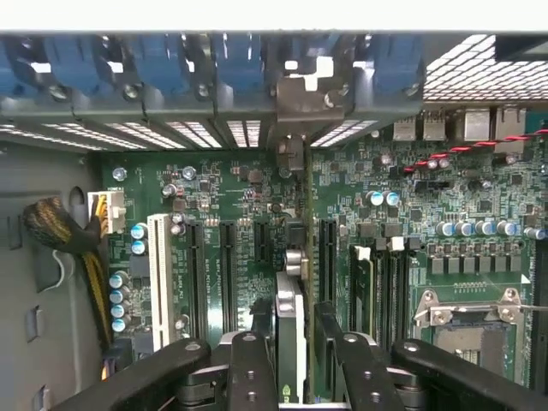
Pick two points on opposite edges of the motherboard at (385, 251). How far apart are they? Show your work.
Physical span ~ 26.8 cm
Endpoints: (118, 233), (533, 261)
Span in the image = sqrt((533 - 118)**2 + (261 - 233)**2) = 416 px
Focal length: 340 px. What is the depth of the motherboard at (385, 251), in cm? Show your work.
Distance from the camera = focal length * physical span / span in the image = 340 * 26.8 / 416 = 21.9 cm
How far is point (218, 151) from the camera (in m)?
0.207
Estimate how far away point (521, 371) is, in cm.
22.5
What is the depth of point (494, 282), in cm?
22.0
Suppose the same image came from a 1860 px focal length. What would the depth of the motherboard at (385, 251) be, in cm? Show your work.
Distance from the camera = focal length * physical span / span in the image = 1860 * 26.8 / 416 = 119.8 cm
